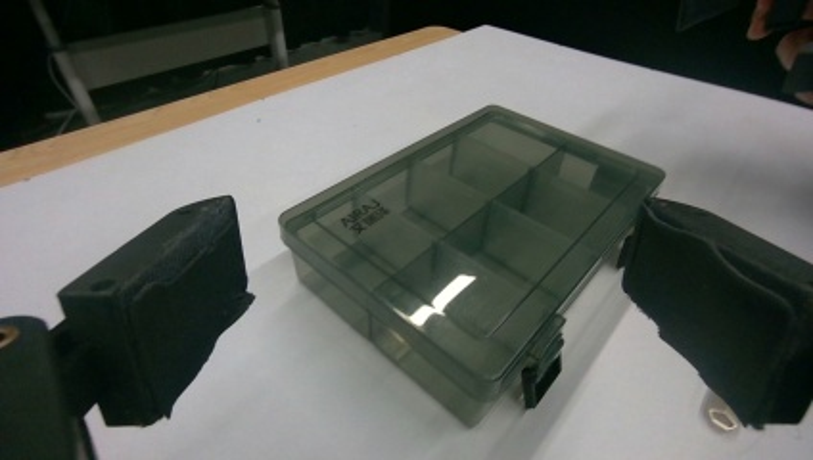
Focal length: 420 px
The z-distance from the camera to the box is 249 millimetres.
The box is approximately 138 millimetres in width.
